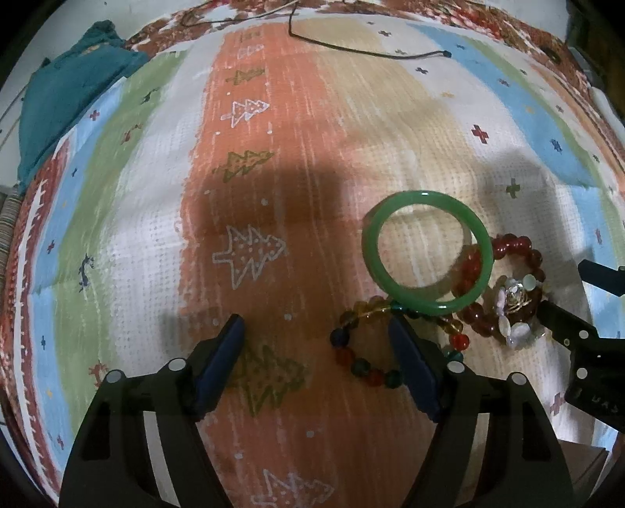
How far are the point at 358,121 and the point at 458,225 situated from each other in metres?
0.101

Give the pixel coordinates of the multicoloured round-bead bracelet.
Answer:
(363, 348)

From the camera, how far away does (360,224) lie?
129 millimetres

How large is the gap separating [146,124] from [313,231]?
0.222 metres

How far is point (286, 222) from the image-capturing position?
132mm

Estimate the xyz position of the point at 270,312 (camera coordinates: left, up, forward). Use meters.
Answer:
(0.023, -0.027, 0.115)

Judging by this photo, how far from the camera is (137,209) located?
0.445 ft

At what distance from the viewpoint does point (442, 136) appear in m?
0.146

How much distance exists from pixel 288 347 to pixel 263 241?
57mm

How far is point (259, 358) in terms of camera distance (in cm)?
10.6

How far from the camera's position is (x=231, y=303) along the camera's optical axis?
0.381 ft

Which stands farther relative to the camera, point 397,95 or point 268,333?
point 397,95

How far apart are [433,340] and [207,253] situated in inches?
5.16

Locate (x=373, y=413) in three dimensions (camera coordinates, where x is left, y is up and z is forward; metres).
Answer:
(-0.028, -0.075, 0.096)

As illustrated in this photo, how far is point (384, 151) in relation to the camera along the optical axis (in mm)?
143

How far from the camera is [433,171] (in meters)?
0.136

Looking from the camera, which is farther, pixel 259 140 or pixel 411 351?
pixel 259 140
